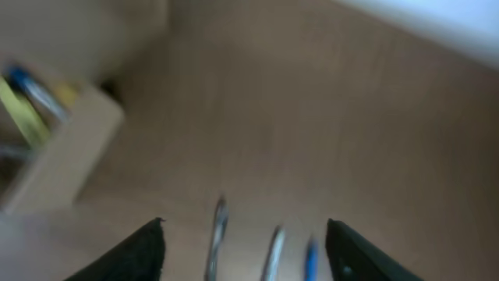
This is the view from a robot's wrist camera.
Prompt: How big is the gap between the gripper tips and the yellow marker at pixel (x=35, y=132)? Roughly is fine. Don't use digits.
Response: thirty-three centimetres

